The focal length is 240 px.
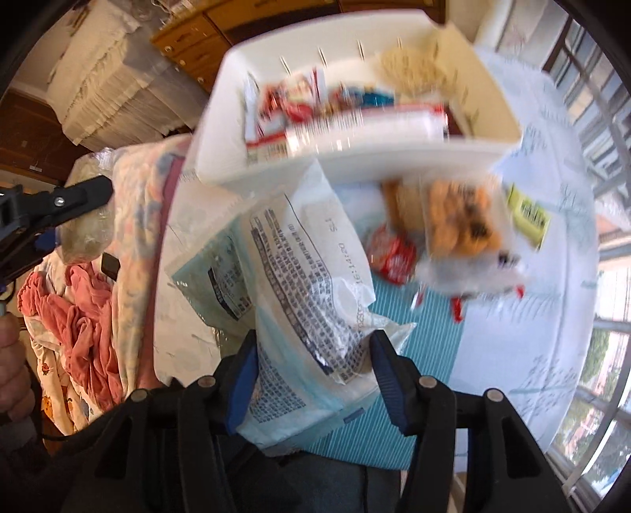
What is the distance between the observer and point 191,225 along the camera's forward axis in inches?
12.72

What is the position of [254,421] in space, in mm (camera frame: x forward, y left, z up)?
(101, 31, -74)

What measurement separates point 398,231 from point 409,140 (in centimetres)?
9.4

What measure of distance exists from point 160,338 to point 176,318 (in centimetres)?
5.9

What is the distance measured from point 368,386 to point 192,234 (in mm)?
318

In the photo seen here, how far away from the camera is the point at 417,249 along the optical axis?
21.7 cm

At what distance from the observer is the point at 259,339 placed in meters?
0.104

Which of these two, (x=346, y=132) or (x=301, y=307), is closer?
(x=301, y=307)

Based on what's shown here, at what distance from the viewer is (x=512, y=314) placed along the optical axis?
0.624 ft

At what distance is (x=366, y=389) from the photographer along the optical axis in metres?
0.103

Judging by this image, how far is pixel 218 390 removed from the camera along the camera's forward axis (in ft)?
0.229

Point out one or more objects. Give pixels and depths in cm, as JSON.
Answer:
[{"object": "pouch", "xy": [299, 268], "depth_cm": 10.4}]

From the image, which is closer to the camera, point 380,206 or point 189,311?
point 380,206

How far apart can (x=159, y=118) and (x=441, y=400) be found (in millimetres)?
1344

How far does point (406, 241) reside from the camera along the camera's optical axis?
22.3 centimetres

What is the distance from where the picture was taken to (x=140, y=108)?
0.710 meters

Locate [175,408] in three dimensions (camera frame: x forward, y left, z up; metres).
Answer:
(0.061, 0.047, -0.046)

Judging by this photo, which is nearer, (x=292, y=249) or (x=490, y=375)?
(x=292, y=249)
